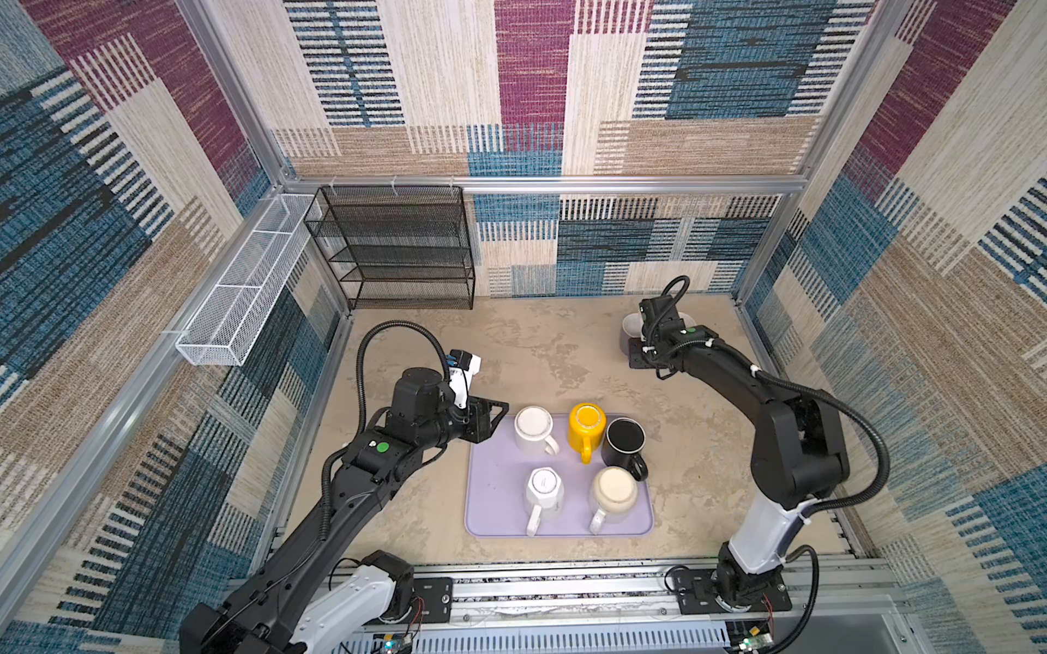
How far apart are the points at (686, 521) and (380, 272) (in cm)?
100.0
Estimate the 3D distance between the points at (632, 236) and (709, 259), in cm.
24.9
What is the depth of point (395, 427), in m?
0.579
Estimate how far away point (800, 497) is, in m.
0.527
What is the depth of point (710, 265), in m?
1.191
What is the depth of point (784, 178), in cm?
96.3
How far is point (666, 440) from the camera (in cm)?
95.5
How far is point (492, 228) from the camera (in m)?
1.093
